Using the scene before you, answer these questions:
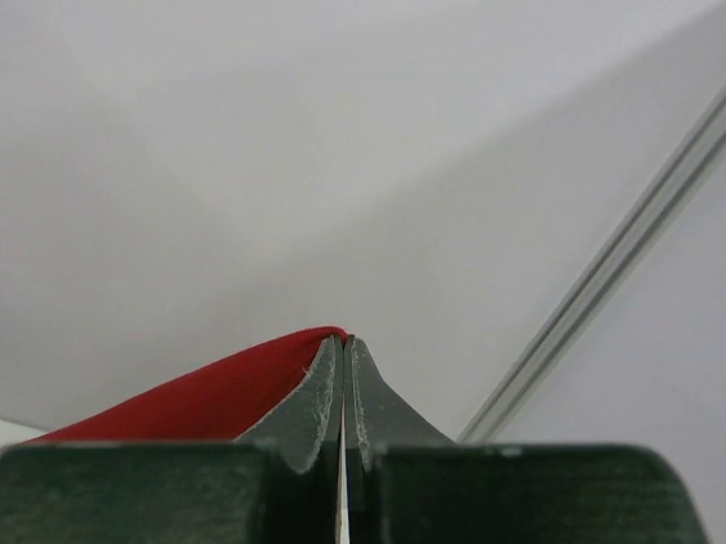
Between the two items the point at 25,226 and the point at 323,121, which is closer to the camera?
the point at 323,121

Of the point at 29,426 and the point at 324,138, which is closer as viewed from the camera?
the point at 324,138

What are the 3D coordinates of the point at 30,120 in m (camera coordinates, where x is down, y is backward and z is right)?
(-0.153, -0.499, -0.337)

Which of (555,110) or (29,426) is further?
(29,426)

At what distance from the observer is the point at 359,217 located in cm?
56.1

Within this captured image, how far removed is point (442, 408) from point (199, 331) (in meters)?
0.346

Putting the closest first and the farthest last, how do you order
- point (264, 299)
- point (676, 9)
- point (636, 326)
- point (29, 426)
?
point (676, 9) < point (636, 326) < point (264, 299) < point (29, 426)

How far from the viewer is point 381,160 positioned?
0.529m

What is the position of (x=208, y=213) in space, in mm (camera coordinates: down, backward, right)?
(-65, -554, -171)

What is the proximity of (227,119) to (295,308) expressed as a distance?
9.30 inches

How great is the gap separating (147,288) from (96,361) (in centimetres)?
14.8

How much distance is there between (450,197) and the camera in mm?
551

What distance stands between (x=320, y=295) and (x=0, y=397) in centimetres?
48.4

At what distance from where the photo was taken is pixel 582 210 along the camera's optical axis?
0.560 meters

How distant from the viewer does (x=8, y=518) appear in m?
0.030

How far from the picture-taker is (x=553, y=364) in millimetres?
622

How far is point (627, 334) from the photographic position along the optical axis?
21.53 inches

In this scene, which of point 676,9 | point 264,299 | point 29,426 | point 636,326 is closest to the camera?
point 676,9

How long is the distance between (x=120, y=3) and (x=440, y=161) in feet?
1.103

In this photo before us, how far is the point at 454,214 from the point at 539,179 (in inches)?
3.78

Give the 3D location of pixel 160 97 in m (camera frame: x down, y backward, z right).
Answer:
(-0.172, -0.491, -0.199)

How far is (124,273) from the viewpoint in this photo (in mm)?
591

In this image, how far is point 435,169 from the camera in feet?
1.755
